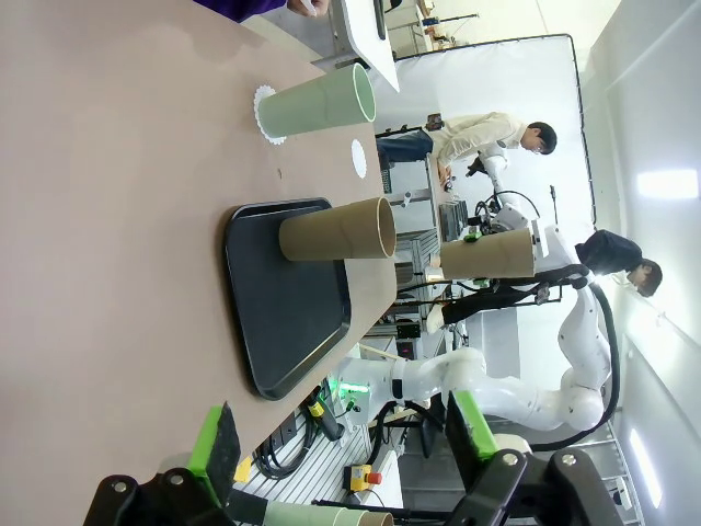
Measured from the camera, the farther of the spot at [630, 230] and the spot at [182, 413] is the spot at [630, 230].
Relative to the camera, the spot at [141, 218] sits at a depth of thirty-five centimetres.
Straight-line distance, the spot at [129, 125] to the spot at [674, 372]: three hundred sixty-five centimetres.
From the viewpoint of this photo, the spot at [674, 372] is two hundred thirty-seven centimetres away.
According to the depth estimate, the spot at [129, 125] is thirty-three centimetres from the camera.
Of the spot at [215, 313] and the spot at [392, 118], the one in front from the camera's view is the spot at [215, 313].
